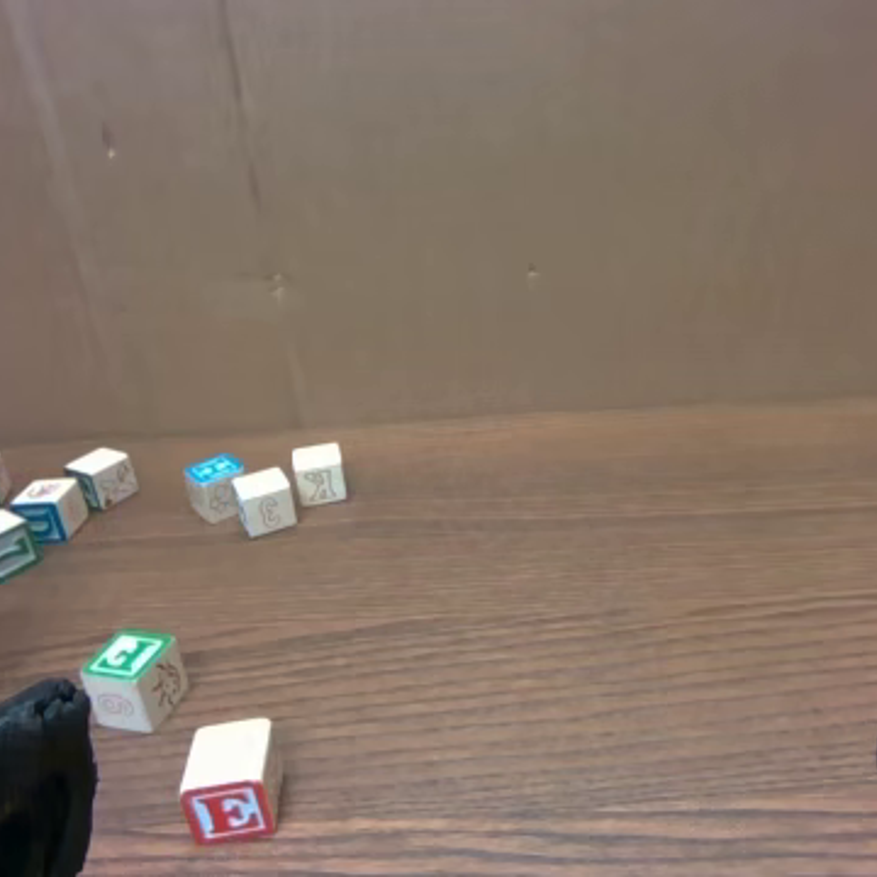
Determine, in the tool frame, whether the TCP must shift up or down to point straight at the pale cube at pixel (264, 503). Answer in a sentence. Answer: To aim directly at the pale cube at pixel (264, 503), the end effector must shift, in its own frame, down.
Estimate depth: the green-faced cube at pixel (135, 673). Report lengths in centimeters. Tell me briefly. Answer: 33.9 centimetres or so.
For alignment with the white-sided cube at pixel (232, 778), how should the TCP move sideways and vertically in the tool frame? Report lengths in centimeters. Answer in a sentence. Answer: I'd say 10.0 centimetres left and 16.1 centimetres down.
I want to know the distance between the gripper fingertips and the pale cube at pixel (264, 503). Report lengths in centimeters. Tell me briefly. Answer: approx 41.5 centimetres
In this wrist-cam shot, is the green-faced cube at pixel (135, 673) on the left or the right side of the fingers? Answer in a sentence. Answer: It's left for the green-faced cube at pixel (135, 673).
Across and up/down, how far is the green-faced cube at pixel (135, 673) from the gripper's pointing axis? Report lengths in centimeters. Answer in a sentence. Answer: Move the gripper 16.1 centimetres left and 16.3 centimetres down.
